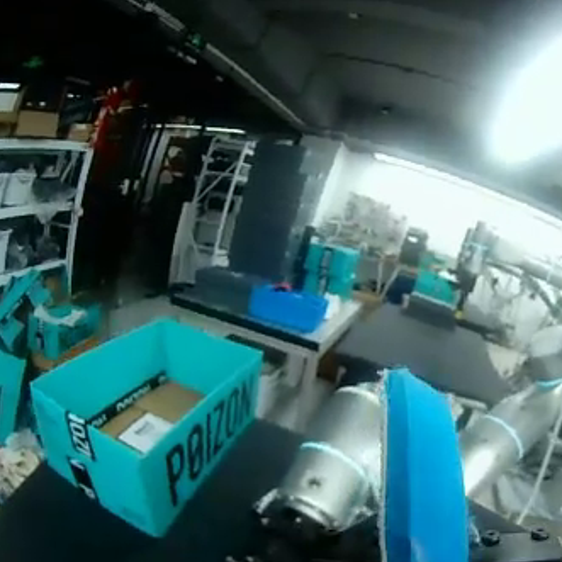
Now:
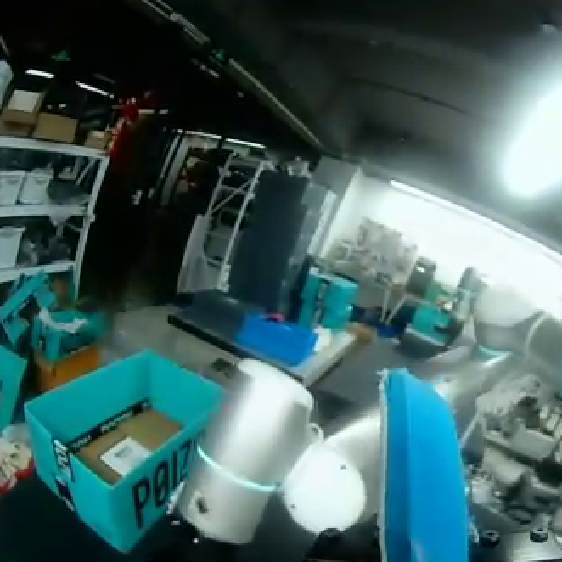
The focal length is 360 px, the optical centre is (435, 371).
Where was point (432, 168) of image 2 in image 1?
[416, 139]
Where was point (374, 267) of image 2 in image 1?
[365, 241]
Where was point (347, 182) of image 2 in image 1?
[331, 158]
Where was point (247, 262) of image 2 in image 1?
[246, 235]
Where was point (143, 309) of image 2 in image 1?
[138, 303]
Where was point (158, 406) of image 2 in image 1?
[177, 378]
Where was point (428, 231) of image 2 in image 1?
[417, 201]
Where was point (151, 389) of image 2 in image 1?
[169, 358]
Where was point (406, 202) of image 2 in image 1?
[393, 174]
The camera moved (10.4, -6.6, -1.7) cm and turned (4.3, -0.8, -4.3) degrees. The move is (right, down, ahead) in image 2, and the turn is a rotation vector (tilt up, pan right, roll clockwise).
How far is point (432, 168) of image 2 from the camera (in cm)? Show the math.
Same point in image 1: (416, 139)
Lens distortion: too large to triangulate
Depth ≈ 513.3 cm
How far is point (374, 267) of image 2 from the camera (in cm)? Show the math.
Same point in image 1: (365, 241)
Lens distortion: too large to triangulate
Depth ≈ 546.3 cm
